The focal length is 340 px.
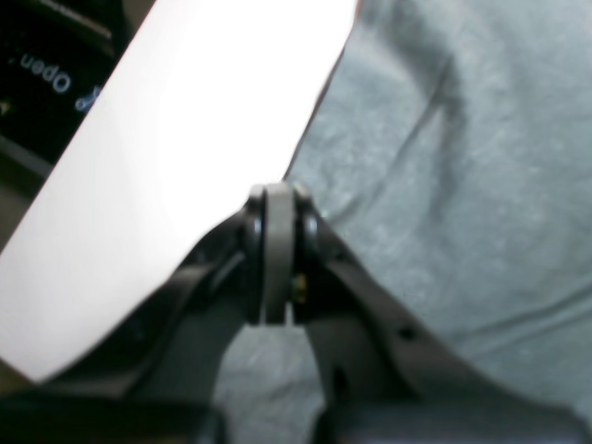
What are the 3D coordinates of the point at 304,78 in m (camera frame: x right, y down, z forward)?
(0.006, -0.103, 0.243)

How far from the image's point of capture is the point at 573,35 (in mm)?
239

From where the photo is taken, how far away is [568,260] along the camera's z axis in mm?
215

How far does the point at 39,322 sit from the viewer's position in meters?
0.222

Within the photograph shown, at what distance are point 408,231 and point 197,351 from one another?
0.176 metres

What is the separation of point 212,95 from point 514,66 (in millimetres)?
210

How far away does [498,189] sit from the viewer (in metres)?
0.224

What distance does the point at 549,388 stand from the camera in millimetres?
201

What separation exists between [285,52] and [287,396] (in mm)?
238

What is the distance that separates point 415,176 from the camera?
0.747 feet

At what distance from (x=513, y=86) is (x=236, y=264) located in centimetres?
24.0

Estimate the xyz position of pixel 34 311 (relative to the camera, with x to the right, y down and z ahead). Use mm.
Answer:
(-187, 63, 224)

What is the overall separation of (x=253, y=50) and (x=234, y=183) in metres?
0.104

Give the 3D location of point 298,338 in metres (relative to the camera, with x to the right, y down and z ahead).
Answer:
(0.001, 0.074, 0.215)

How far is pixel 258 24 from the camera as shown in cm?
25.3

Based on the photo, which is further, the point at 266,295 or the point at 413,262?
the point at 413,262

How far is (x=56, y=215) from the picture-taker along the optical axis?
0.771ft

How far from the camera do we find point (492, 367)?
20.5cm

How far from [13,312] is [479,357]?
0.313 m

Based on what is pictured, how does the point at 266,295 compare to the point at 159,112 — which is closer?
the point at 266,295

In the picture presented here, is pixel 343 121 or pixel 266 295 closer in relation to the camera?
pixel 266 295
